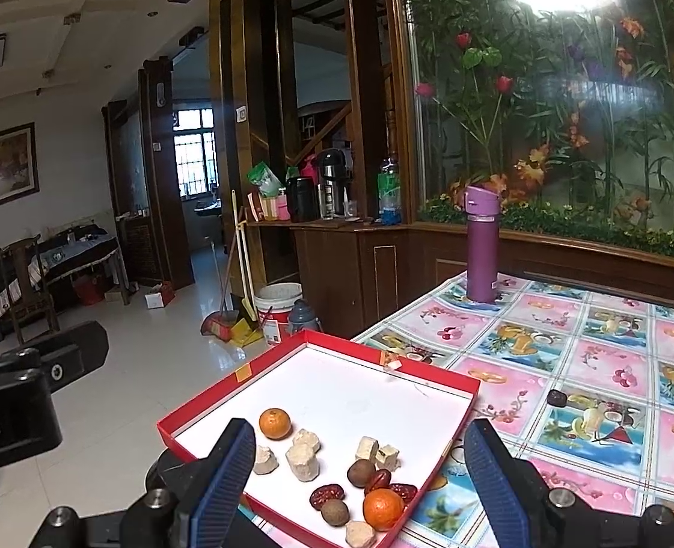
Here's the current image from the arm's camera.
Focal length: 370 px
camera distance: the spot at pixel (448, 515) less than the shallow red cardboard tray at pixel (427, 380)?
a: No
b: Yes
b
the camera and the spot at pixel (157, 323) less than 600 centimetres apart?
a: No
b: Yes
b
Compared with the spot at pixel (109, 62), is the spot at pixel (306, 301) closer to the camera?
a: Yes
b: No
a
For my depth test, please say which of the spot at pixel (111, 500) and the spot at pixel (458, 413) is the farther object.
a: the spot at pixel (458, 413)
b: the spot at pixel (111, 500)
b
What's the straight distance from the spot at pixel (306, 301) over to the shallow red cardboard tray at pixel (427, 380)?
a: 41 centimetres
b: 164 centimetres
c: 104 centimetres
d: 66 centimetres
b
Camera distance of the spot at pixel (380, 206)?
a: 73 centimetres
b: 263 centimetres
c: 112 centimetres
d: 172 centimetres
d
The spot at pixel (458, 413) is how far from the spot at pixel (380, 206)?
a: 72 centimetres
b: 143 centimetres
b
